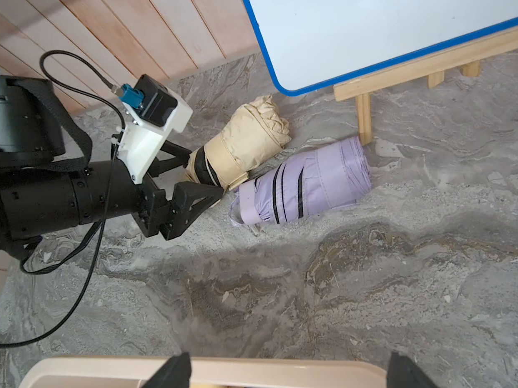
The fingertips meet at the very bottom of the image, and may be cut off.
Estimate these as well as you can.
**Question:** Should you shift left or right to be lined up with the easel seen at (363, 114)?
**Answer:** right

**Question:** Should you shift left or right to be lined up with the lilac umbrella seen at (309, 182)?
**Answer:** right

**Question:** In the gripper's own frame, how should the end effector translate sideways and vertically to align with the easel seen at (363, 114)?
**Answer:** right 7.8 cm, then up 4.0 cm

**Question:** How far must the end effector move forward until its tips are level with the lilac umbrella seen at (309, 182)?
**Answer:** about 22.6 cm

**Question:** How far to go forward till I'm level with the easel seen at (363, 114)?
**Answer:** about 26.1 cm

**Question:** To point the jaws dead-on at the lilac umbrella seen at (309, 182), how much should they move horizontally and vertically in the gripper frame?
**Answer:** right 1.8 cm, then down 2.2 cm

